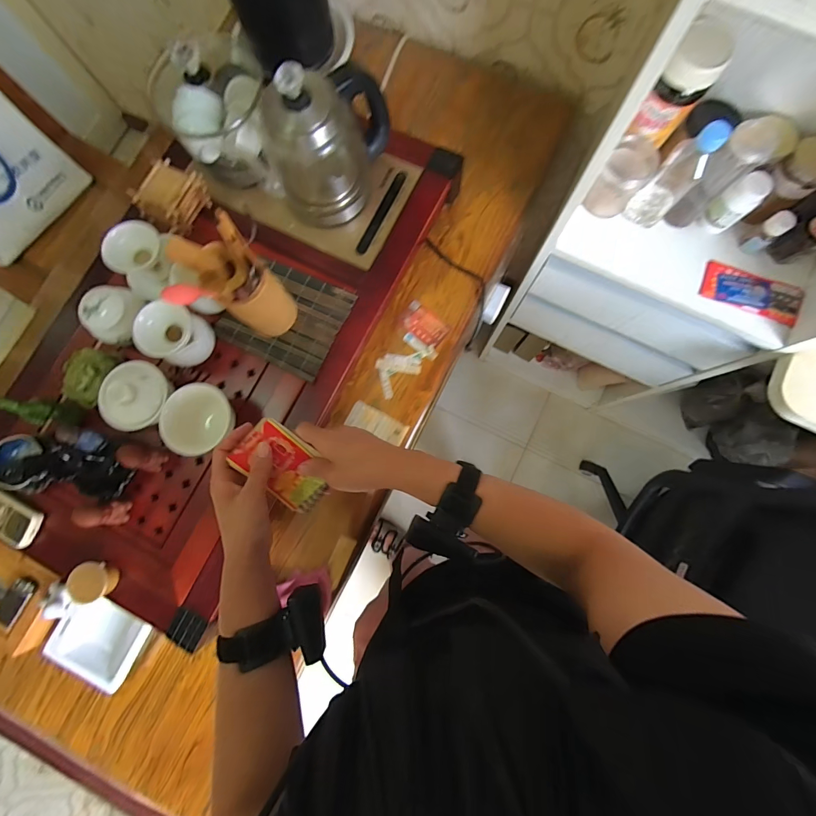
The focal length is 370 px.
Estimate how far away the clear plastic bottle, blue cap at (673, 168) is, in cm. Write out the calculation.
Edge pixels: (725, 121), (634, 224)
True size: about 21.9 cm
Size in pixels = sqrt((725 - 634)^2 + (224 - 121)^2) = 137 px
Distance from the camera = focal length * true size / size in pixels = 370 * 21.9 / 137 = 59.1 cm
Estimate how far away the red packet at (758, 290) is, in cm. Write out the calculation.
Edge pixels: (702, 277), (799, 310)
True size: about 17.8 cm
Size in pixels = sqrt((799 - 702)^2 + (310 - 277)^2) = 102 px
Distance from the camera = focal length * true size / size in pixels = 370 * 17.8 / 102 = 64.6 cm
